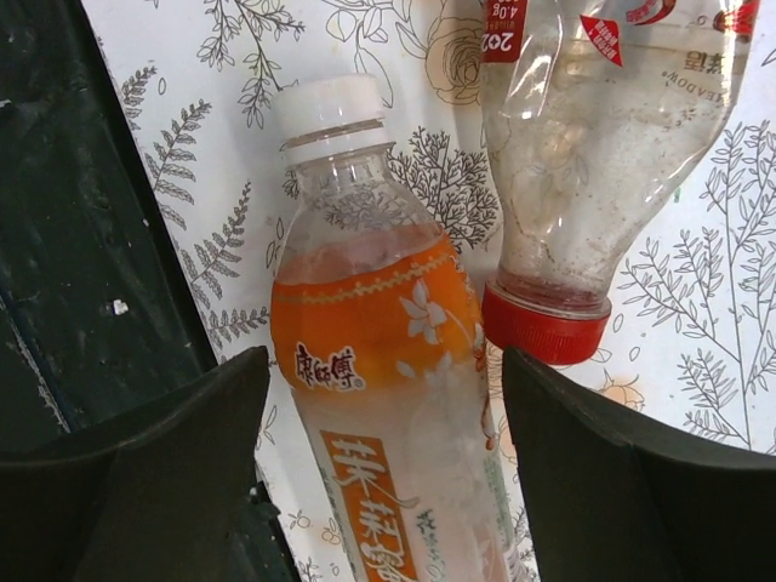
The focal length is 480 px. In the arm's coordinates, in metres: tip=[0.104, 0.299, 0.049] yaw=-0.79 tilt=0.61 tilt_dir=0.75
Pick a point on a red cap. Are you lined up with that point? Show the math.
Red cap: pixel (555, 340)
Spot straight below the gripper: (384, 357)
Gap right in the picture ≈ 0.052 m
Gap up in the picture ≈ 0.007 m
Picture right, in the arm's axes = (cos(yaw), sin(yaw)) = (cos(-0.79), sin(-0.79)) = (0.704, -0.710)
Picture up, in the arm's axes = (-sin(yaw), cos(yaw)) = (0.710, 0.704)
Move = gap right × picture right + gap up × picture up = 0.052 × (0.704, -0.710) + 0.007 × (0.710, 0.704) = (0.042, -0.032) m
Target = tip + move = (0.104, 0.299) + (0.042, -0.032) = (0.146, 0.267) m
Length of the move = √(0.042² + (-0.032)²) = 0.053 m
Lined up (within 0.02 m)? 0.053 ≥ 0.02, so no
